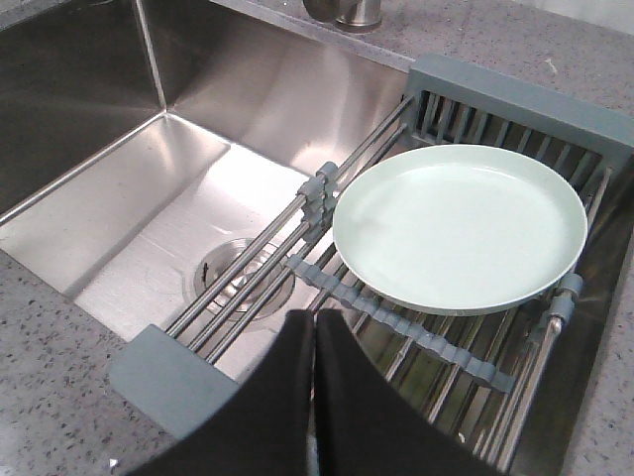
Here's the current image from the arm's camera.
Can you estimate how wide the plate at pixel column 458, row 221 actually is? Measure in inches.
7.1 in
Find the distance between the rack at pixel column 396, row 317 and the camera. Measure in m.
Somewhere near 0.363 m.
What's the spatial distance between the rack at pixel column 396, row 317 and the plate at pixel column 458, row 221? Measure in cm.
Straight line: 9.8 cm.
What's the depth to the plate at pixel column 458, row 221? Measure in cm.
The camera is 40.0 cm from the plate at pixel column 458, row 221.
